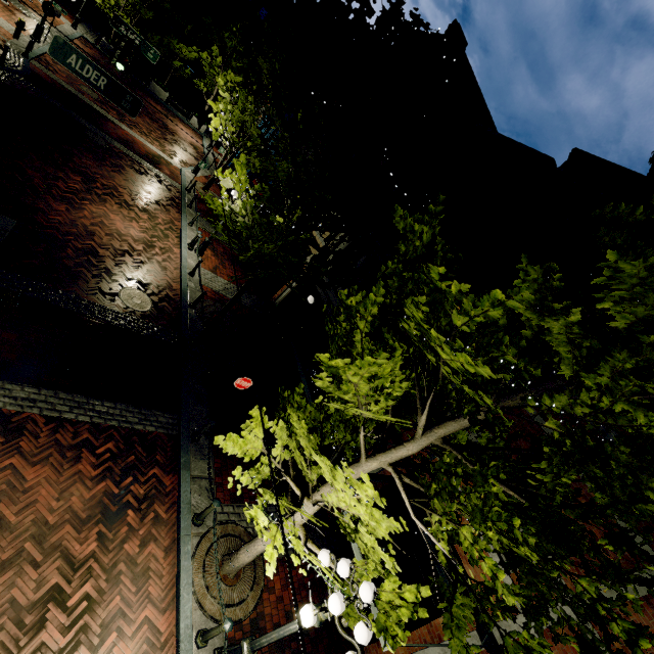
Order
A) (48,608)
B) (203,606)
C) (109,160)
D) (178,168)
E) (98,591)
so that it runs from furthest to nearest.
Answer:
(178,168), (109,160), (203,606), (98,591), (48,608)

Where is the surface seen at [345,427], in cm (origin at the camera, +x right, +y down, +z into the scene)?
(28, 150, 486)

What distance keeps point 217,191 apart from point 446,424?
22863 millimetres

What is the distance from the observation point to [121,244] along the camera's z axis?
11.8 metres

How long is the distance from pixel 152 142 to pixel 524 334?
79.3 feet

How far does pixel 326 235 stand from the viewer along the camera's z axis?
14.8 m

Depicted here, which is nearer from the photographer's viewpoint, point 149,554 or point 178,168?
point 149,554

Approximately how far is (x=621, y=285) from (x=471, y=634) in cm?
798

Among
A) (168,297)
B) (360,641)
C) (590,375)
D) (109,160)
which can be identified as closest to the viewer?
(590,375)

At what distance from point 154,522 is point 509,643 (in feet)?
21.6

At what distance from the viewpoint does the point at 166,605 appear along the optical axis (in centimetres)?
601

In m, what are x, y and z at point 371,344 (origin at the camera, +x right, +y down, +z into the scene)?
(0.64, 0.26, 4.74)

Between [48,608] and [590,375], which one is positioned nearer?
[590,375]

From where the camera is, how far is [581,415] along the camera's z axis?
341 cm

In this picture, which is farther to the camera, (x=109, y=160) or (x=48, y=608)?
(x=109, y=160)

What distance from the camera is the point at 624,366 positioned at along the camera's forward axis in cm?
294

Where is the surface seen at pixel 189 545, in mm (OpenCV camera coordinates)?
(-2862, 4543, 6809)

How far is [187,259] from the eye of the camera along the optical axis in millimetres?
14109

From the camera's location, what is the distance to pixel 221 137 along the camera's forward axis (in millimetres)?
19281

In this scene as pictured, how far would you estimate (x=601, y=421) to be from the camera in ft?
10.7

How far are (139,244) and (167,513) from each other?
386 inches

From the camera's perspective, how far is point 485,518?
3.53 m

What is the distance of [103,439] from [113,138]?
1677cm
